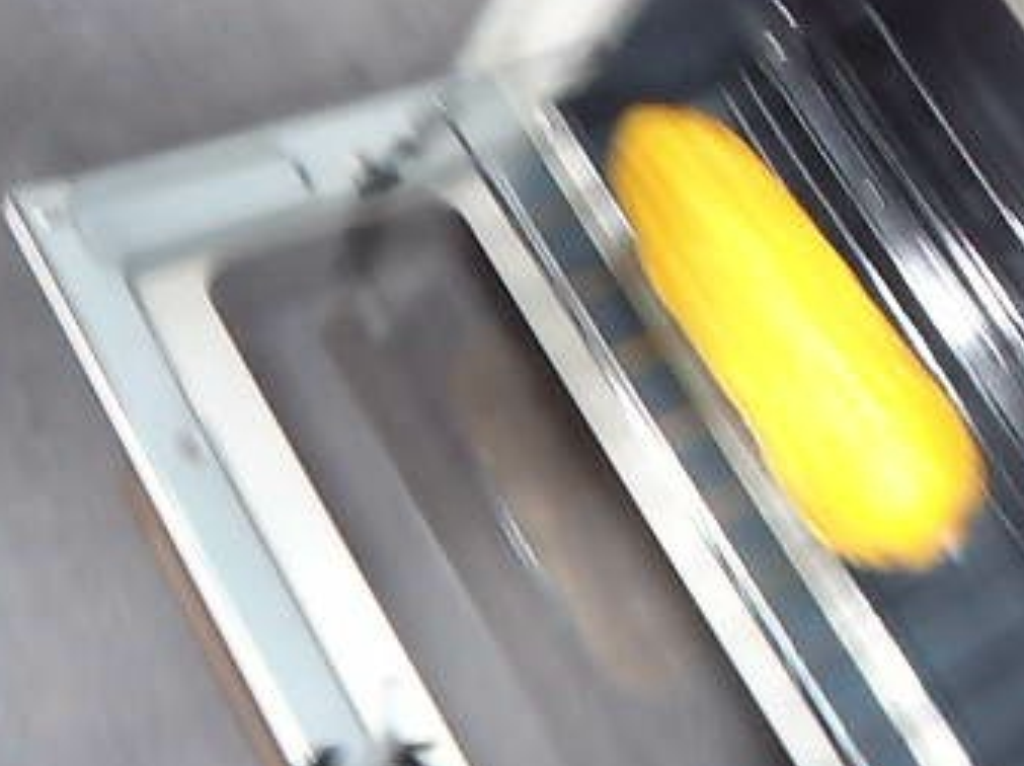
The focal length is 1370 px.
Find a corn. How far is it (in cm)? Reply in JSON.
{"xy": [867, 445], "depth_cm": 33.1}
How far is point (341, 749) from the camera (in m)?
0.33
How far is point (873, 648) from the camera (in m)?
0.38
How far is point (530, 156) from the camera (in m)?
0.42
